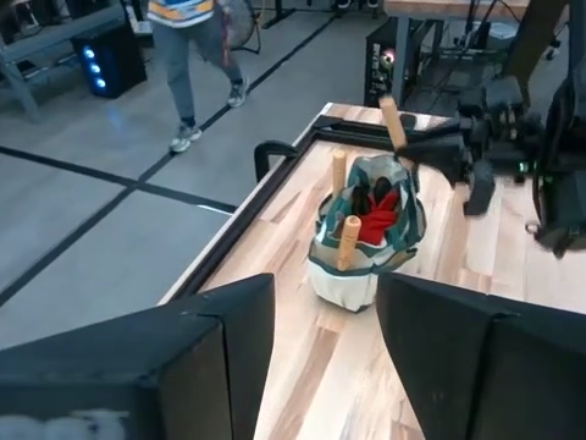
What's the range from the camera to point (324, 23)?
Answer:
Around 441 centimetres.
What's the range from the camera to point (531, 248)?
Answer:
Around 63 centimetres.
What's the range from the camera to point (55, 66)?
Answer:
Around 326 centimetres.
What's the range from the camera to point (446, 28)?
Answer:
Around 312 centimetres.
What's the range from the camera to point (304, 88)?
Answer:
Around 317 centimetres.
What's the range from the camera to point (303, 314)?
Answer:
Around 57 centimetres.
